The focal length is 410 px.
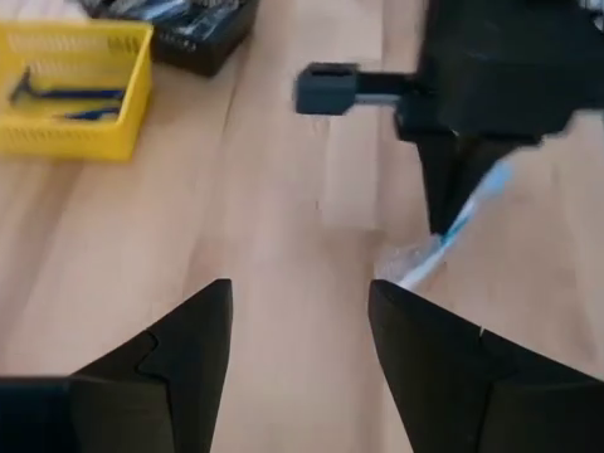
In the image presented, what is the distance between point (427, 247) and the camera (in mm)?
311

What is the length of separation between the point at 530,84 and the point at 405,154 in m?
0.193

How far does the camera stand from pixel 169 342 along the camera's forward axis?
6.9 centimetres

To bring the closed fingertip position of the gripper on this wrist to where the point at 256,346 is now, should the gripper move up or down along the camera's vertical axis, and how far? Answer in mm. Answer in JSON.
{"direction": "down", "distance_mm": 60}

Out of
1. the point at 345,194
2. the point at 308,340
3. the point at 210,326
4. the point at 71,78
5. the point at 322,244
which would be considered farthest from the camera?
the point at 71,78

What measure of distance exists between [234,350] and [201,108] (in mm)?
217

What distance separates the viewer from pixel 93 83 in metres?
0.363

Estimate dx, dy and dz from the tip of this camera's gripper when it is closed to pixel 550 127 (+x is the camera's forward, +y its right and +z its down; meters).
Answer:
(0.062, 0.099, -0.060)

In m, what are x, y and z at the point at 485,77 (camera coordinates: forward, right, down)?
(0.158, 0.068, -0.055)

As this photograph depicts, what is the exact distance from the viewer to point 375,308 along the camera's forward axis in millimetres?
104

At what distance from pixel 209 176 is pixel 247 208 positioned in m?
0.043

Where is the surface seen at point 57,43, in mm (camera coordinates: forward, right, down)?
(338, -214, -161)

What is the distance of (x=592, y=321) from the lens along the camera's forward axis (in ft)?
0.960

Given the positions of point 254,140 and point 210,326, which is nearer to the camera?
point 210,326

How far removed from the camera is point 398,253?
307mm

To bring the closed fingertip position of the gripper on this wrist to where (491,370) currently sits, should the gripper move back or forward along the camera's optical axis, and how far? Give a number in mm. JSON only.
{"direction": "back", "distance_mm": 47}

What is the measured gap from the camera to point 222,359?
92 millimetres

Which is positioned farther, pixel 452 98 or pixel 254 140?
pixel 254 140

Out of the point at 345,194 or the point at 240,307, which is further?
the point at 345,194

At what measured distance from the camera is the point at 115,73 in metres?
0.360

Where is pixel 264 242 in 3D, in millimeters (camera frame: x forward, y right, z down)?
(304, -28, 12)

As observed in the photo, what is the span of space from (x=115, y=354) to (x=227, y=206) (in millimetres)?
256

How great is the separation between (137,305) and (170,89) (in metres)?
0.206

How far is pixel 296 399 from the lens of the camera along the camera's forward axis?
25.5cm

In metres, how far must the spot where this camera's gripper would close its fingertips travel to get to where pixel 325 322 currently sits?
0.176

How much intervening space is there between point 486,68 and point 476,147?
7.4cm

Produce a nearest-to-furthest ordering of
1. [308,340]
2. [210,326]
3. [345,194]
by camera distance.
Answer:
[210,326]
[308,340]
[345,194]
